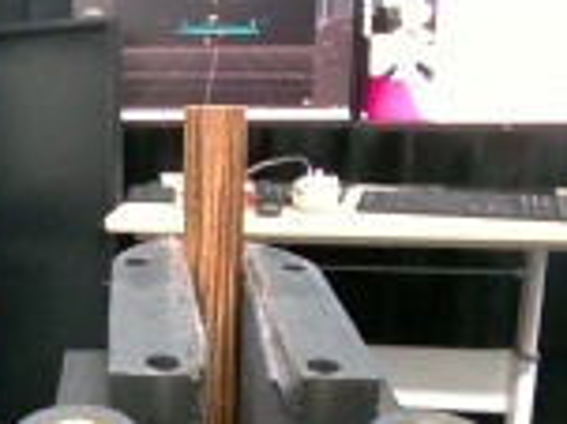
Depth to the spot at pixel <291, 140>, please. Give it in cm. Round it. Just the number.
198

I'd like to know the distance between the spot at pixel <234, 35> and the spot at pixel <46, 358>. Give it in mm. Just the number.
824

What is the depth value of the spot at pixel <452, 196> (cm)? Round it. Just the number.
165

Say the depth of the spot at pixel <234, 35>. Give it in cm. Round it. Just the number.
176

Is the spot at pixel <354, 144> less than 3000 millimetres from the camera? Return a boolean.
true

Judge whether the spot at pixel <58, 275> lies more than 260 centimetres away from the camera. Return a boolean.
false

